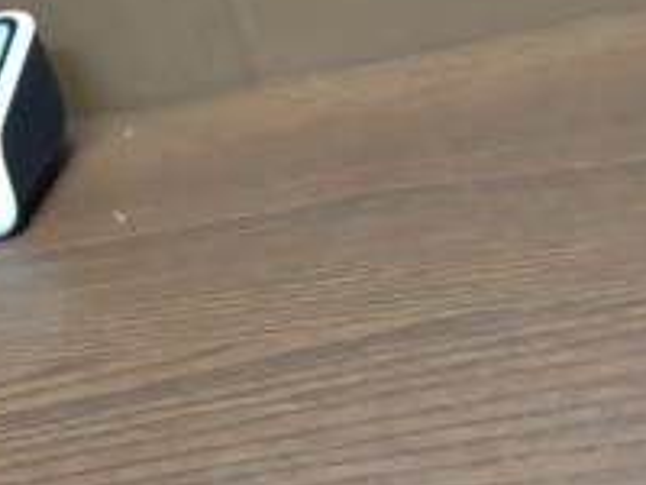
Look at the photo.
The range from the camera to the surface at <62, 405> is 16.9 inches.
From the surface at <137, 295> to the surface at <592, 312> it is 8.0 inches.
The surface at <592, 312> appears at a camera distance of 15.6 inches.
In this photo, of the surface at <440, 66> and the surface at <418, 373>, the one closer to the camera is the surface at <418, 373>.
